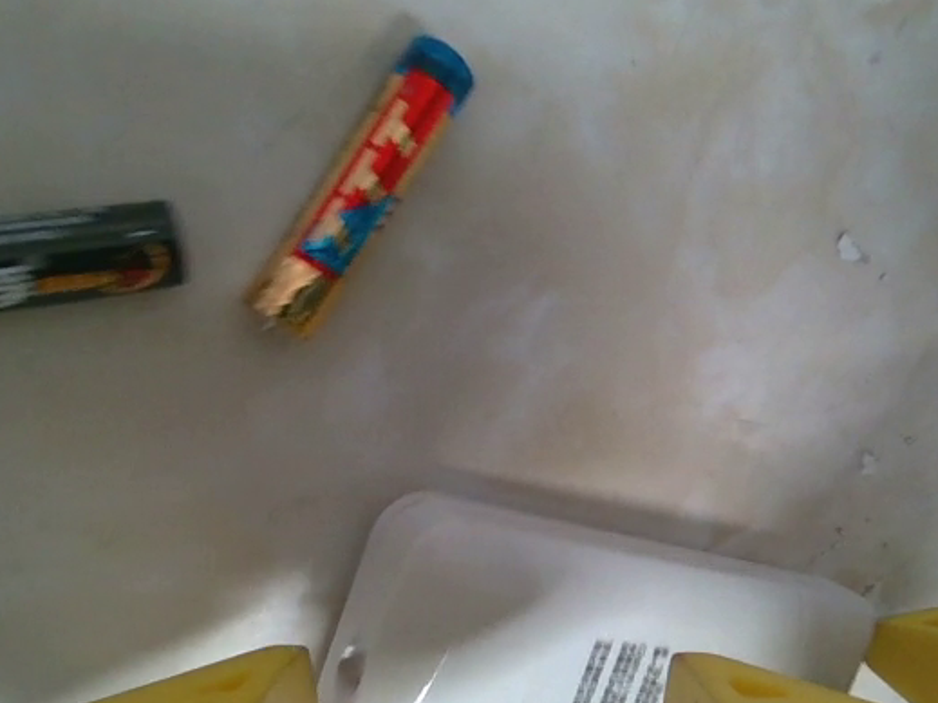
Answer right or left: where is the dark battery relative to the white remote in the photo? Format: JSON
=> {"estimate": "left"}
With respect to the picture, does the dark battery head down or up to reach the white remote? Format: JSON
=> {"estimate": "down"}
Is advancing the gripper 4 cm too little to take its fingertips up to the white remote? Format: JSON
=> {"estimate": false}
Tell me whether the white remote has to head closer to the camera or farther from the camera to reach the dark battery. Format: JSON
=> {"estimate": "closer"}
